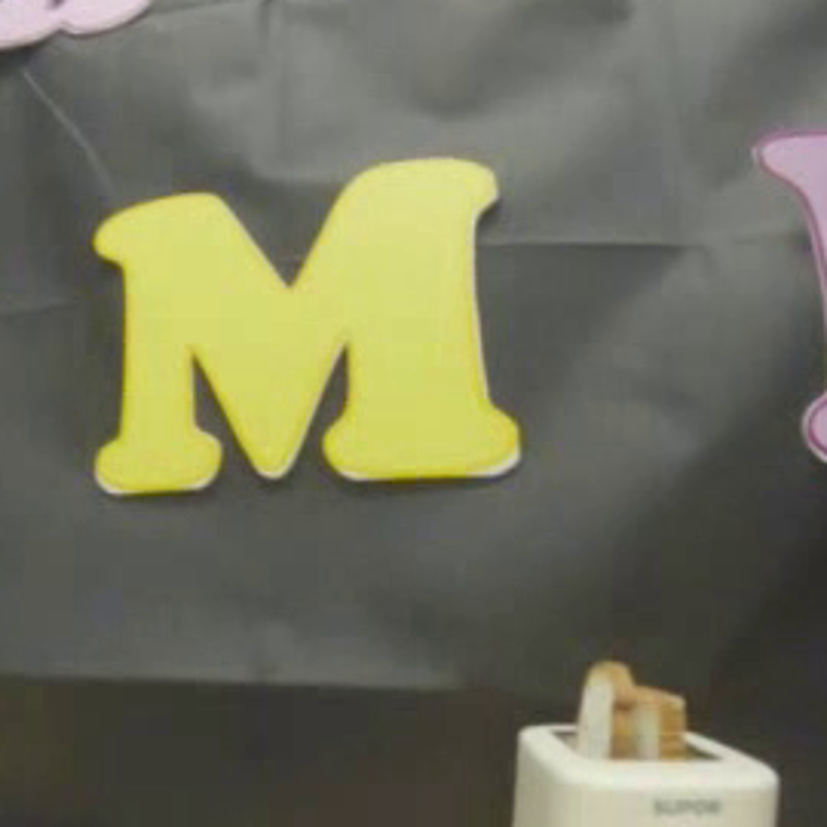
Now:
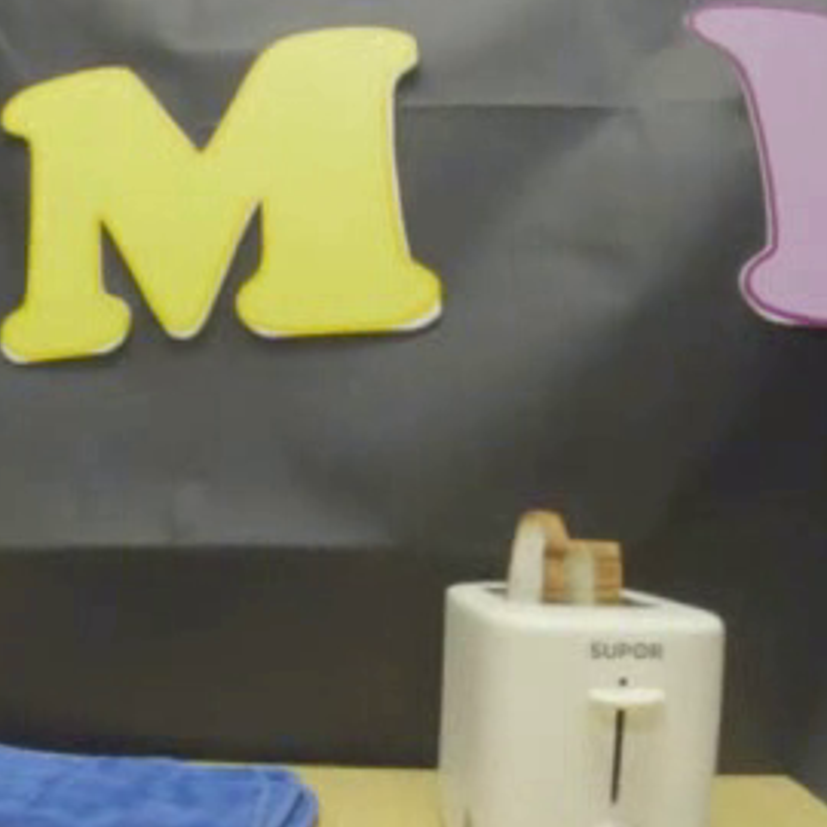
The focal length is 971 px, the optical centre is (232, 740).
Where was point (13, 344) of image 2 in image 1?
[108, 475]
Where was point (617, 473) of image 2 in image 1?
[683, 618]
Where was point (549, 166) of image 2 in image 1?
[623, 307]
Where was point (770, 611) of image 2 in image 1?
[824, 750]
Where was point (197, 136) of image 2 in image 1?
[285, 270]
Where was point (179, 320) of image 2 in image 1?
[268, 459]
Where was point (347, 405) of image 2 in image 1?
[427, 550]
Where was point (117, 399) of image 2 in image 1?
[208, 535]
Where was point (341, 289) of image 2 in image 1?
[424, 435]
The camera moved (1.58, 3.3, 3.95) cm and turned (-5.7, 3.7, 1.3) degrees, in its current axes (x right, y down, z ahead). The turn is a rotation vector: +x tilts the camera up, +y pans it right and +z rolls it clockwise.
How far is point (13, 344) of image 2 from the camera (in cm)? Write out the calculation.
Same point in image 1: (108, 475)
Lens distortion: too large to triangulate
Estimated depth ~ 70.7 cm
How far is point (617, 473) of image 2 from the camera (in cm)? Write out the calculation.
Same point in image 1: (683, 618)
Lens distortion: too large to triangulate
Estimated depth ~ 58.1 cm
